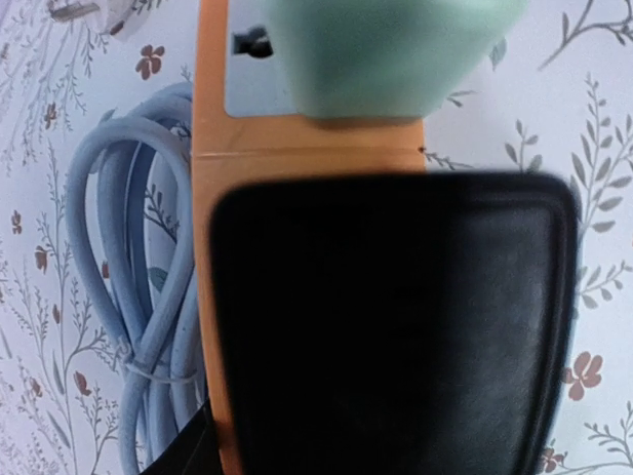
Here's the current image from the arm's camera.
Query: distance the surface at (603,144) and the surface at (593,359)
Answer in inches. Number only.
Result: 2.7
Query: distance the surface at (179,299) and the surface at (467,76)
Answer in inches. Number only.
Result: 4.3
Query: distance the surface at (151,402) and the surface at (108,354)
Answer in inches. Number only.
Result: 2.1
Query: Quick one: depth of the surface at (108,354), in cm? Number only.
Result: 14.4
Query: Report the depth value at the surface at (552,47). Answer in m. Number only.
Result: 0.080
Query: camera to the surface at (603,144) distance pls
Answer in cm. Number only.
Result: 7.9
